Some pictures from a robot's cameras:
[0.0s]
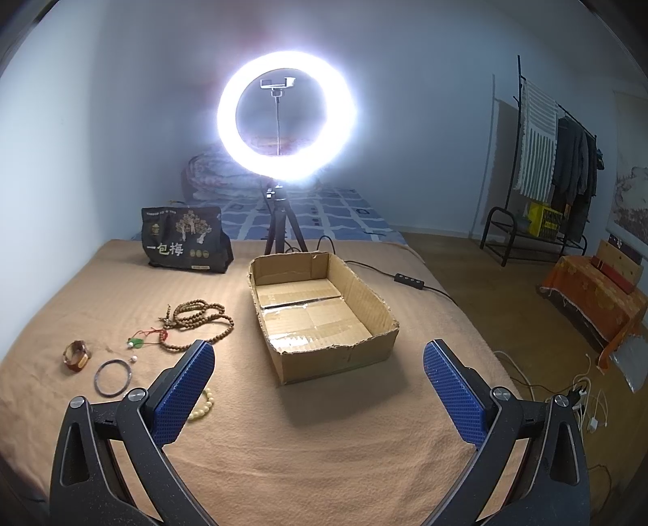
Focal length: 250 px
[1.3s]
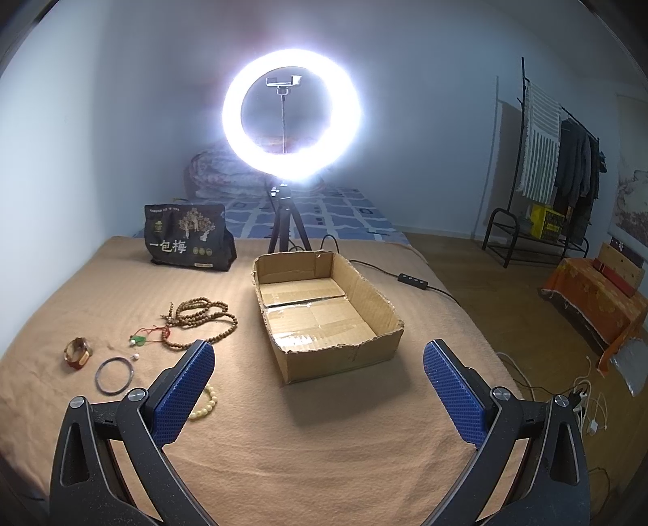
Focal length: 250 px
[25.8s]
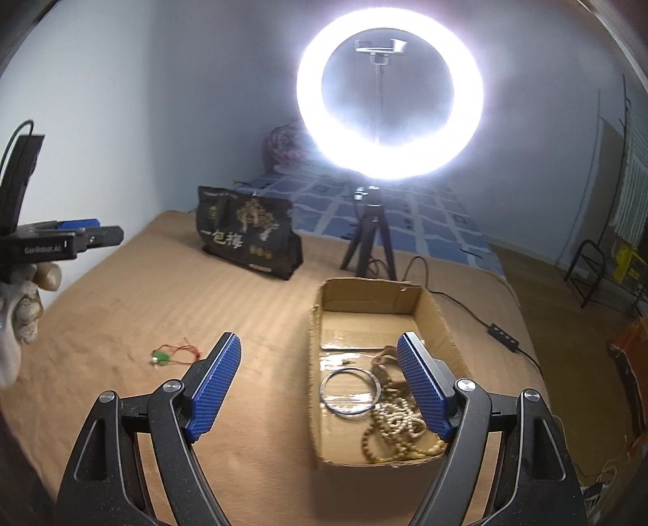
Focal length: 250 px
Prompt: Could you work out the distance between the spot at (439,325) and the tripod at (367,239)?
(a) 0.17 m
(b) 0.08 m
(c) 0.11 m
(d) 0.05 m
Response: a

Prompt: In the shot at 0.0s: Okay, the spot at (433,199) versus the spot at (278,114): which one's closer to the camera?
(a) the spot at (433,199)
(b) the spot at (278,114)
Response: b

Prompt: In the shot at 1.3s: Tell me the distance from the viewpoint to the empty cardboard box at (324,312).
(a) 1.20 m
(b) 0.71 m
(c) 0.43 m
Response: c

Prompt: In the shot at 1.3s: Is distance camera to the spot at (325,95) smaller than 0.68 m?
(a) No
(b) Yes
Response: b

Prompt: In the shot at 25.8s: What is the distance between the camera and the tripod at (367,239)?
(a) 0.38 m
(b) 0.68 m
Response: a

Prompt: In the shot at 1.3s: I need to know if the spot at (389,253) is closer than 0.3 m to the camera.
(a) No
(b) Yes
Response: a

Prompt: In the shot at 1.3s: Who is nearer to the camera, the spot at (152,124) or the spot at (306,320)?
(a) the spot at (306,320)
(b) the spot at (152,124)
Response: a

